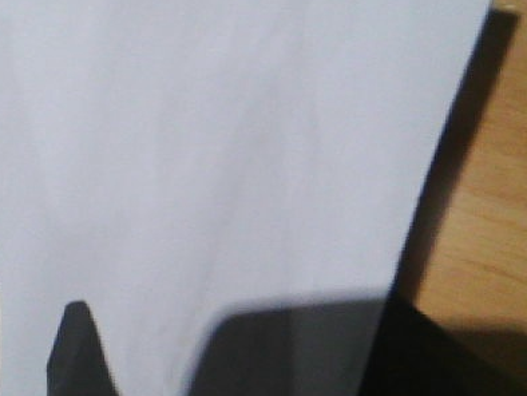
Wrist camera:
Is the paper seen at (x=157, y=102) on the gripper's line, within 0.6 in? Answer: no
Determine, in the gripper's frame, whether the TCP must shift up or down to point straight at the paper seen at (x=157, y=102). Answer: Move up.
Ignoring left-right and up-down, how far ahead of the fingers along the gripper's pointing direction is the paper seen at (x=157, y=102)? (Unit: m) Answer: The paper seen at (x=157, y=102): 0.061 m.
